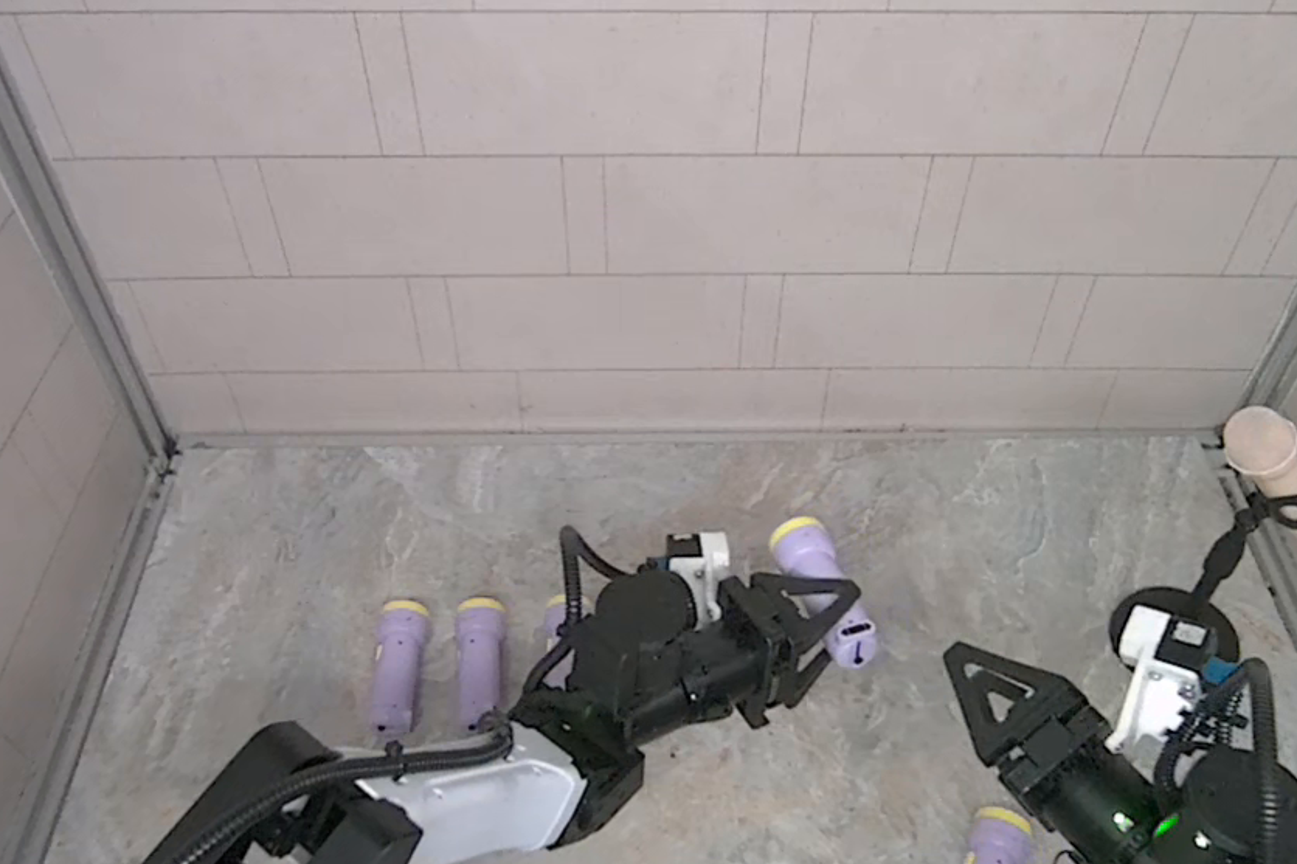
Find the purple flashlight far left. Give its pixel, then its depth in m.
(405, 621), 1.004 m
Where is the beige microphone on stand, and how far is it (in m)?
(1262, 441), 0.823 m
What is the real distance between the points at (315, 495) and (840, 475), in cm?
53.5
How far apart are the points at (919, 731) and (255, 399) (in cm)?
75.9
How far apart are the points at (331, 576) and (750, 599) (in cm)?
49.6
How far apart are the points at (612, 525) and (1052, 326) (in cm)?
48.5
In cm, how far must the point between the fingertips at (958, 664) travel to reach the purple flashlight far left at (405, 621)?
50.2
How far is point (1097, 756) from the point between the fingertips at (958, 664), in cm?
10.4
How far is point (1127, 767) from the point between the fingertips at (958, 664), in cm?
11.6
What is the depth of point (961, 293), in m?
1.121
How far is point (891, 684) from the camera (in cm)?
102.2
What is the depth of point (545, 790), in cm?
64.4
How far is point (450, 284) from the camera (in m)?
1.105
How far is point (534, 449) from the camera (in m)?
1.209
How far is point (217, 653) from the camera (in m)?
1.035
